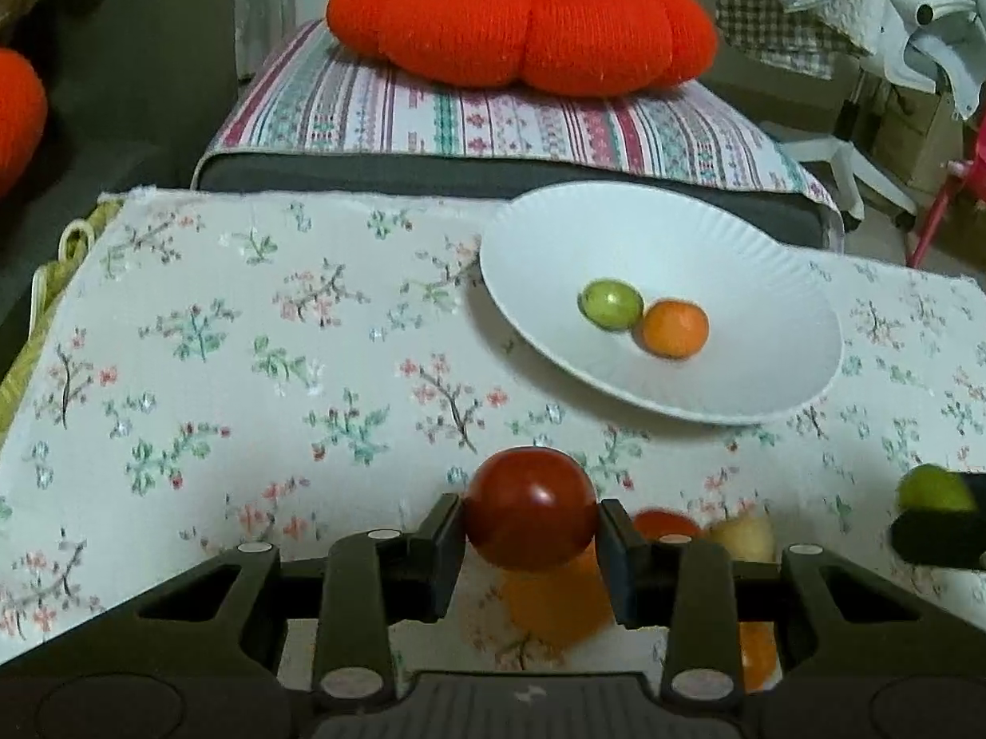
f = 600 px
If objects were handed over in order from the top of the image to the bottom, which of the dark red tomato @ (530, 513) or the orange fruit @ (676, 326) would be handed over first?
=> the orange fruit
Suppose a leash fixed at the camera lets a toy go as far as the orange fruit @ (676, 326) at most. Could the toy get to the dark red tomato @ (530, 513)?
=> yes
